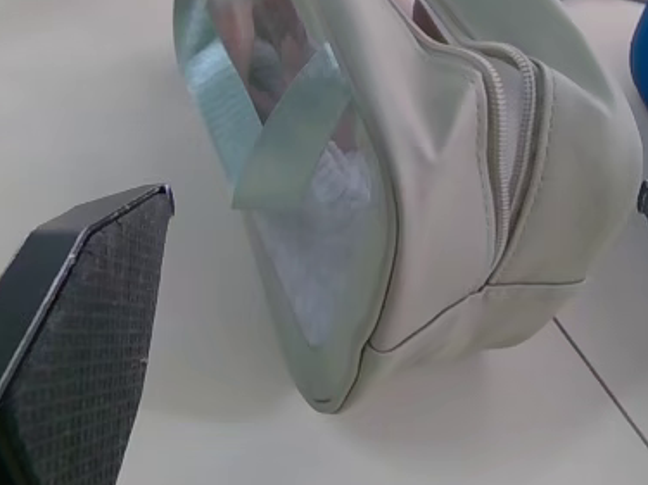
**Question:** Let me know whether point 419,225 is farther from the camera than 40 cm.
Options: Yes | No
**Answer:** No

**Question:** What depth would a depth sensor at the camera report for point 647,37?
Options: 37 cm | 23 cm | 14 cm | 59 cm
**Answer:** 37 cm

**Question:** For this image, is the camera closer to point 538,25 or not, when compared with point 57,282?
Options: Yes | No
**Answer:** No

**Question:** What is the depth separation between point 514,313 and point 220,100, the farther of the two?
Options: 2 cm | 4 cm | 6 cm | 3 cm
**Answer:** 6 cm

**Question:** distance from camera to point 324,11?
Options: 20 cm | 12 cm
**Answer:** 20 cm

